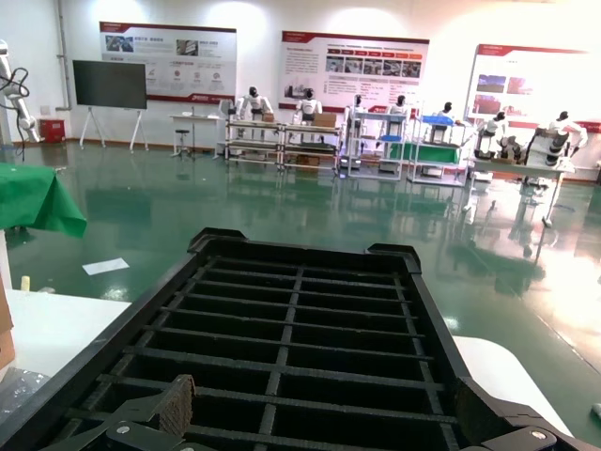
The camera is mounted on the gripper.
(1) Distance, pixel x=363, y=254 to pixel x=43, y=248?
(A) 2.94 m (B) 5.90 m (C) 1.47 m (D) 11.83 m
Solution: (A) 2.94 m
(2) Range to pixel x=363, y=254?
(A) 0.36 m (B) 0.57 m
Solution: (B) 0.57 m
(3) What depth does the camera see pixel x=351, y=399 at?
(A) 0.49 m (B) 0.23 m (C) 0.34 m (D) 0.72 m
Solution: (C) 0.34 m
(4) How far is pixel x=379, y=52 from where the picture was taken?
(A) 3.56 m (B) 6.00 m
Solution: (B) 6.00 m
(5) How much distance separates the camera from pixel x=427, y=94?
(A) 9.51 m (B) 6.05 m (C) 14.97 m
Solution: (B) 6.05 m
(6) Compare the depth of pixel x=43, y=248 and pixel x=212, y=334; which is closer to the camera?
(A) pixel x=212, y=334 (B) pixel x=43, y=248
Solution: (A) pixel x=212, y=334
